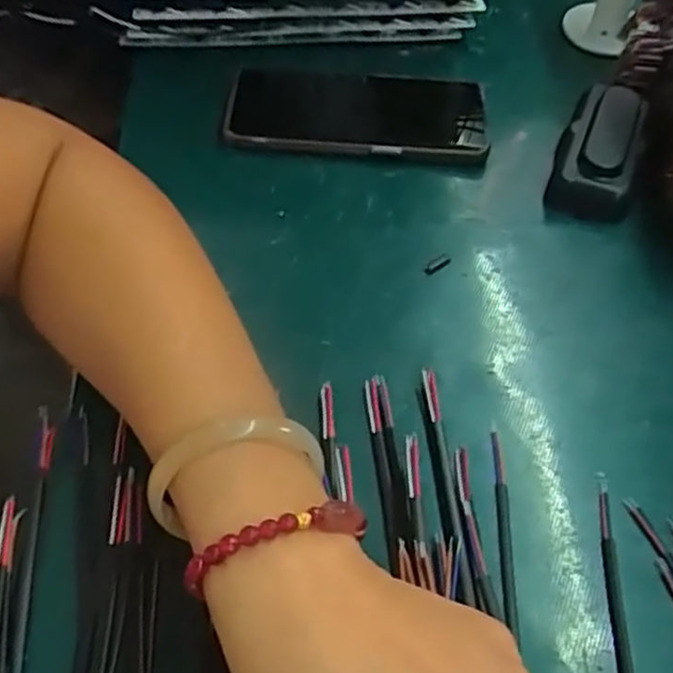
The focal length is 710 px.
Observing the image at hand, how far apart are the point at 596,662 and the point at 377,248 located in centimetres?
24.1

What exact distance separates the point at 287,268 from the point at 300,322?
0.137 feet

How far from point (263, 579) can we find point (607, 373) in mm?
235

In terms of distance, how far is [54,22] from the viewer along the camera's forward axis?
0.498 meters

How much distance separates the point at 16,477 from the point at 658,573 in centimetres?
109.4

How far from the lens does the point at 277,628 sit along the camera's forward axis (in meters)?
0.195

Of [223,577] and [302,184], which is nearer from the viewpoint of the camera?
[223,577]

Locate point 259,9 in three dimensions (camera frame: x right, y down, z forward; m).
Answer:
(-0.050, -0.217, 0.502)

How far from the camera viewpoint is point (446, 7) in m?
0.510

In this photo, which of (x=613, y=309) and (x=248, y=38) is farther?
(x=248, y=38)

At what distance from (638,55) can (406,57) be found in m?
0.156

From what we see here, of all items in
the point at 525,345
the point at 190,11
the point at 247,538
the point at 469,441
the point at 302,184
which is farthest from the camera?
the point at 190,11

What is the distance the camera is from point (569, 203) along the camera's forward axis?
427 mm

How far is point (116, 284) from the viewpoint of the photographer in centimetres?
29.8

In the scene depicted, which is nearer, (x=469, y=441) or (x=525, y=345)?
(x=469, y=441)

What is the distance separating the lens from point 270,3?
1.636 ft

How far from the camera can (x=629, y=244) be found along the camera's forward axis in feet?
1.360

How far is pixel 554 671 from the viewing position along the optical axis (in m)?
0.267

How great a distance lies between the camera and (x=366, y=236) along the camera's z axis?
41.4 centimetres

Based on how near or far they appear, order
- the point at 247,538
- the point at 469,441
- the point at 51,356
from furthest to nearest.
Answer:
the point at 51,356 → the point at 469,441 → the point at 247,538

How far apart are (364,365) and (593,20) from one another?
0.336 m

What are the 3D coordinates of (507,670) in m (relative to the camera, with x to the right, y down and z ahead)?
(0.052, 0.102, 0.207)

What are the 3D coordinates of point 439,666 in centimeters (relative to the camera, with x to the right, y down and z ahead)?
(3.0, 9.5, 19.7)
